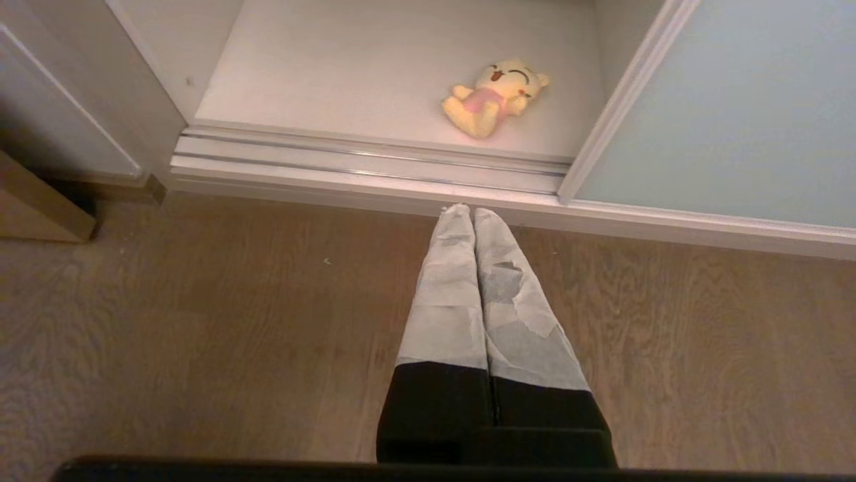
Find the depth of the yellow plush toy located at column 509, row 84. Answer in metres. Round it. Answer in a sentence.
The depth of the yellow plush toy located at column 509, row 84 is 0.74 m.
How long is the yellow plush toy located at column 509, row 84 please? Answer in metres. Round it. Answer in a sentence.
At full length, the yellow plush toy located at column 509, row 84 measures close to 0.16 m.
